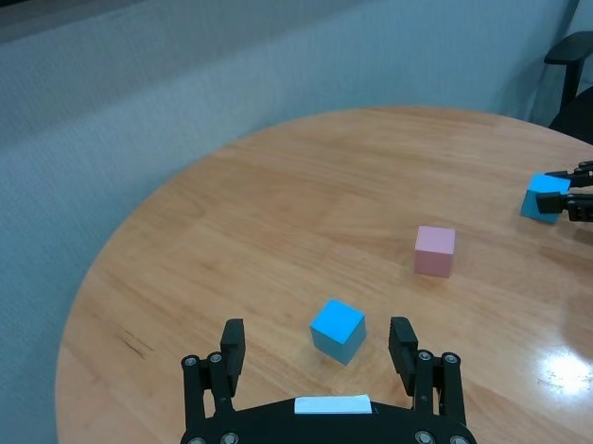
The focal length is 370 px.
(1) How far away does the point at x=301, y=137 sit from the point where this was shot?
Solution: 54.9 cm
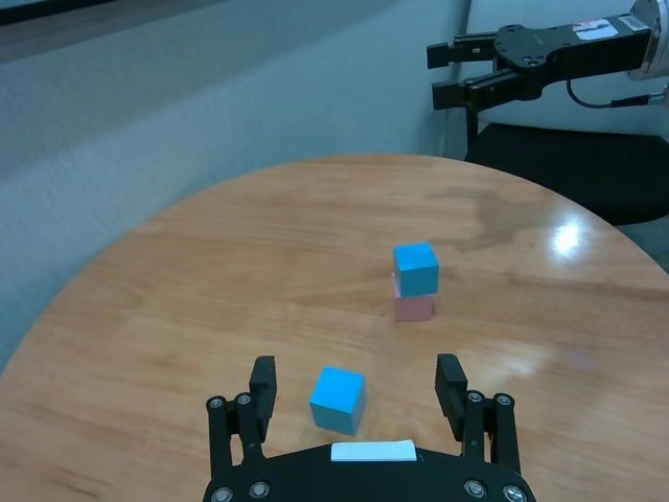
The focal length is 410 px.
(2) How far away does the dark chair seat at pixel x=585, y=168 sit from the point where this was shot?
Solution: 109.5 cm
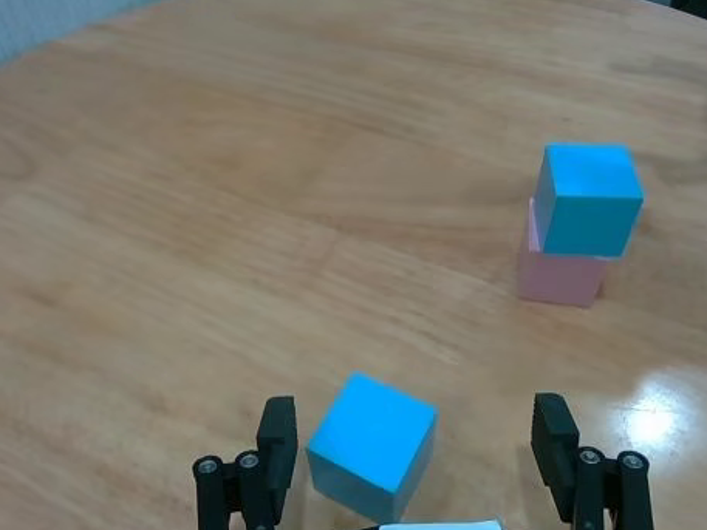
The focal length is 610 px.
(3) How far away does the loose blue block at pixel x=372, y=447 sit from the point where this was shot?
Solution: 17.9 cm
